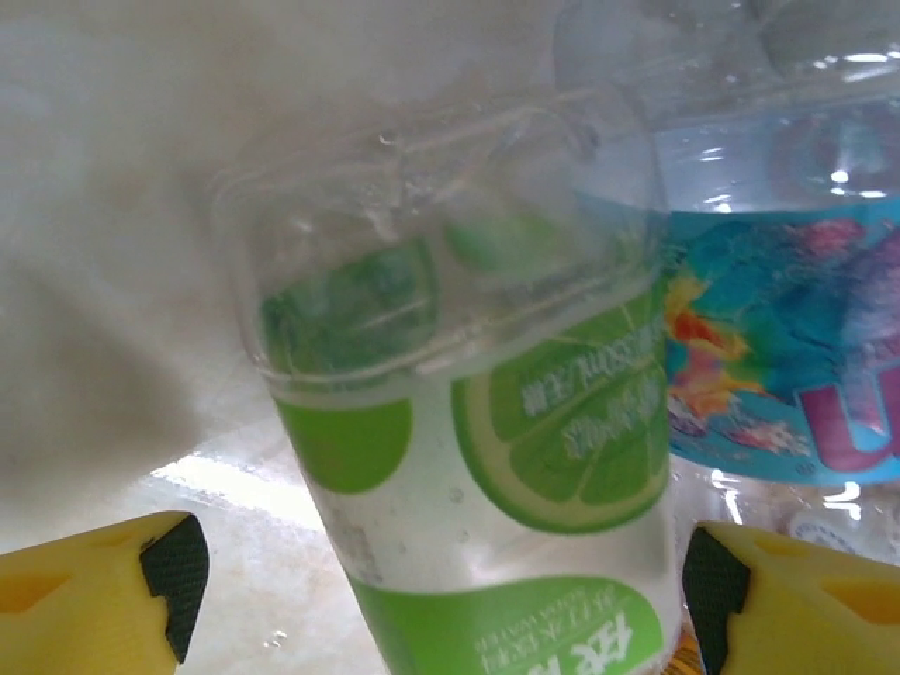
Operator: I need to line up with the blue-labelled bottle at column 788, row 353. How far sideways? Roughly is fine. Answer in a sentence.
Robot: Measured sideways from the fingers, the position of the blue-labelled bottle at column 788, row 353 is 5cm to the right.
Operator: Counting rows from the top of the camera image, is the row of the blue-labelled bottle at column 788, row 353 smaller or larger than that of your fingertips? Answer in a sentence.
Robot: The row number is smaller for the blue-labelled bottle at column 788, row 353.
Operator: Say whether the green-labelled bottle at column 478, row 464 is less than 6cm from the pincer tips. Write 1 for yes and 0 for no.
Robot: 1
